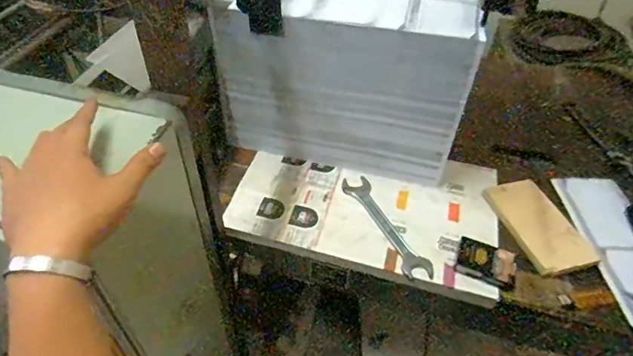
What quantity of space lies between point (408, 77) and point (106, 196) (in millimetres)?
518

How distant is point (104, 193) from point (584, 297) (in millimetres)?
704

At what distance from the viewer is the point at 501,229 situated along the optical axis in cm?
79.5

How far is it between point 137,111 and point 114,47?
158 mm

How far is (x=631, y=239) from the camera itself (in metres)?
0.765

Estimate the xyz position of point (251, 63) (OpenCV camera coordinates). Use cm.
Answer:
(-11.7, -20.6, 74.7)

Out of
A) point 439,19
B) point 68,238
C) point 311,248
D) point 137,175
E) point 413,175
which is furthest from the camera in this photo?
point 413,175

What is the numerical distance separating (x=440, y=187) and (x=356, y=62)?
301mm

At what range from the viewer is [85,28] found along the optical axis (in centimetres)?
71.8

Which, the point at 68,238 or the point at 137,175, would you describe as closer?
the point at 68,238

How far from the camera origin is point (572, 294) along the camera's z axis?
0.719 m

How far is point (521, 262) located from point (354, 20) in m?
0.477

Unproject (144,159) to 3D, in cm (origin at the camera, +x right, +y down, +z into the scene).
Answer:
(-16.2, -1.7, 38.7)

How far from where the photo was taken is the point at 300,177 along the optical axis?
86.3cm

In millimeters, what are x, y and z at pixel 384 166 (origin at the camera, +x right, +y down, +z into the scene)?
(130, -25, 858)

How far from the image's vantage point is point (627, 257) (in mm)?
747

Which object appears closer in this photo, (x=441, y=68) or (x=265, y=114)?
(x=441, y=68)

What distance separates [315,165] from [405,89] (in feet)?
0.846

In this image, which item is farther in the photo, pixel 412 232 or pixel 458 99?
pixel 412 232

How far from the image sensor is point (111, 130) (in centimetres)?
45.8

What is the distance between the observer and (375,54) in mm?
695

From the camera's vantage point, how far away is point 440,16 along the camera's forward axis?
2.160ft

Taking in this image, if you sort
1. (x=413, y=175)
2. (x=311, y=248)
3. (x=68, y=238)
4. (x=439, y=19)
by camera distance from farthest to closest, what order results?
(x=413, y=175), (x=311, y=248), (x=439, y=19), (x=68, y=238)
